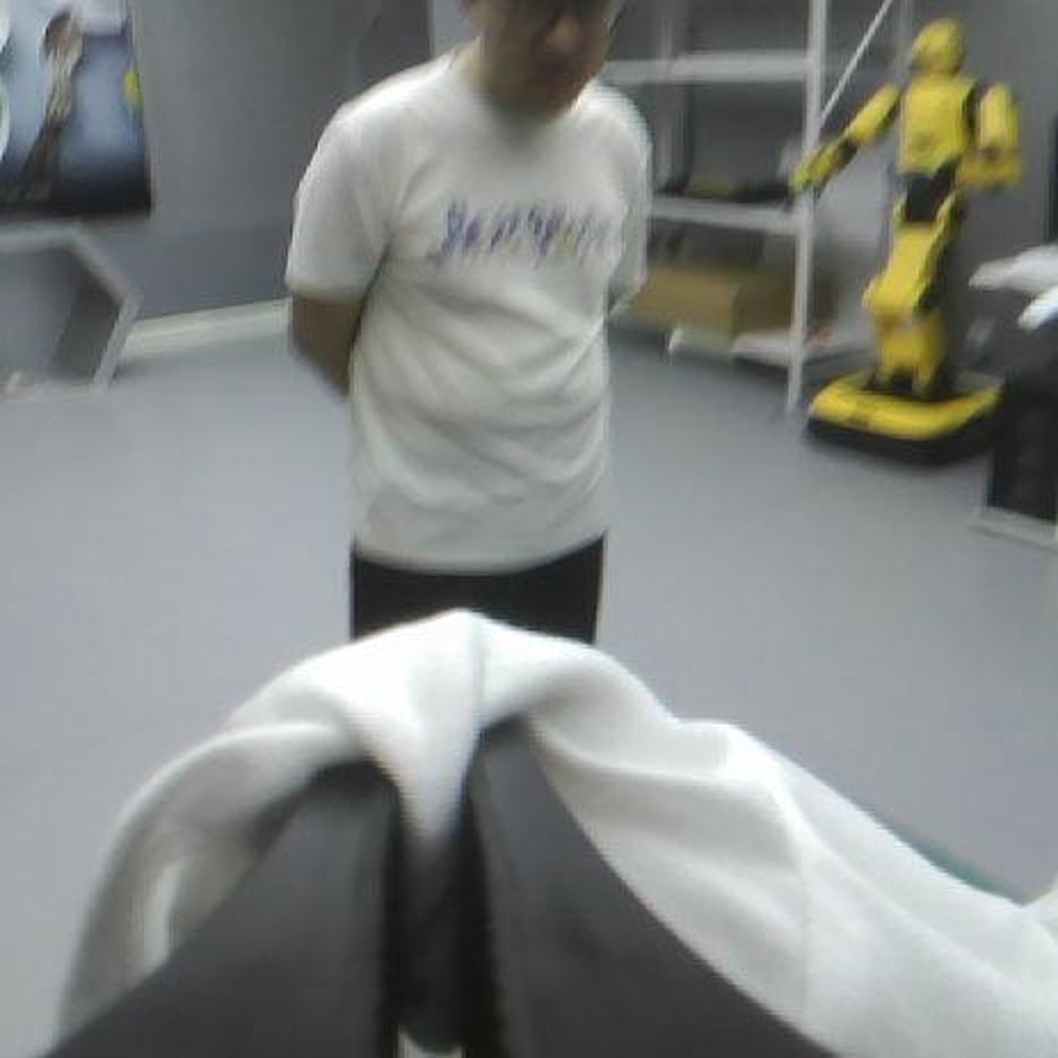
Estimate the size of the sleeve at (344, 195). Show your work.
Actual span ≈ 19.7 cm
Endpoints: (331, 297), (353, 134)
Span in the image = sqrt((353 - 331)^2 + (297 - 134)^2) = 164 px
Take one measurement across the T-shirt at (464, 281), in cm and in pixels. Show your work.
Actual span ≈ 58.0 cm
Endpoints: (421, 568), (491, 103)
Span in the image = sqrt((491 - 421)^2 + (568 - 103)^2) = 470 px
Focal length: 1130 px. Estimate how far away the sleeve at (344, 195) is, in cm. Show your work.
Depth = focal length * actual span / span in the image = 1130 * 19.7 / 164 = 135.7 cm
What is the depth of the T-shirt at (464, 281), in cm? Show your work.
Depth = focal length * actual span / span in the image = 1130 * 58.0 / 470 = 139.4 cm
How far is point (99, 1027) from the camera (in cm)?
6.4
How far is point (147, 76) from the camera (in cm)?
532.1
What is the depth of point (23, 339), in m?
5.202
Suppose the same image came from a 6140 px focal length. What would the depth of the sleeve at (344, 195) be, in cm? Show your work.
Depth = focal length * actual span / span in the image = 6140 * 19.7 / 164 = 737.5 cm
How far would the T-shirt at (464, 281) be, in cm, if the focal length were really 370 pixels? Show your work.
Depth = focal length * actual span / span in the image = 370 * 58.0 / 470 = 45.7 cm
